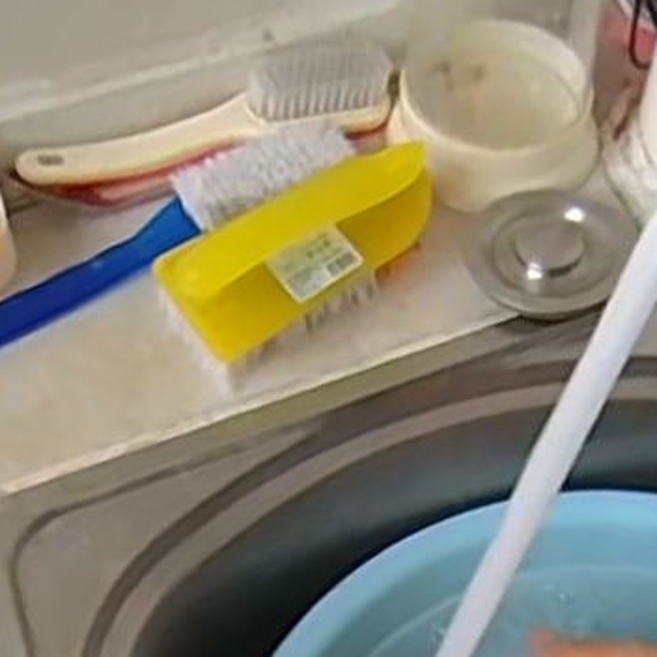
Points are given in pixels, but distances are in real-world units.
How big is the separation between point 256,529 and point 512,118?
26.3 cm

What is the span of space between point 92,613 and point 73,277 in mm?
177

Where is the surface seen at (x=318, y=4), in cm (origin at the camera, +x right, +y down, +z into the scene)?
(-0.5, -17.2, 64.4)

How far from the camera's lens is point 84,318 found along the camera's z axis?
59.1 cm

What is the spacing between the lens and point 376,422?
556 mm

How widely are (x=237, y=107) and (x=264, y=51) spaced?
0.035 m

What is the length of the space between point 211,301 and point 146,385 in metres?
0.055

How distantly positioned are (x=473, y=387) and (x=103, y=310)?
0.608ft

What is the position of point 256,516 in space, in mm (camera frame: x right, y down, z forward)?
(-33, 86, 544)

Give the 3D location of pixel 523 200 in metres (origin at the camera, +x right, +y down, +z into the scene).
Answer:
(0.101, -0.066, 0.611)

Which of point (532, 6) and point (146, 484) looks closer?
point (146, 484)

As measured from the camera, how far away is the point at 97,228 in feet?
2.044

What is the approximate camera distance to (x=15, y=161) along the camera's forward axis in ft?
2.040

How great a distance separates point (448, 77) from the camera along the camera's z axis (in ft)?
2.193

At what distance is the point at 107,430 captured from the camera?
1.819 ft

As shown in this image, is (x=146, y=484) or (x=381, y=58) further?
(x=381, y=58)

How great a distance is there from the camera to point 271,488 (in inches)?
21.50

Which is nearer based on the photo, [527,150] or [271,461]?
[271,461]

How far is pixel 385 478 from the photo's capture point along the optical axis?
0.581 metres

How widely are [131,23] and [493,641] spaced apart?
376 mm

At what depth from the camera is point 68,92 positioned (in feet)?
2.051
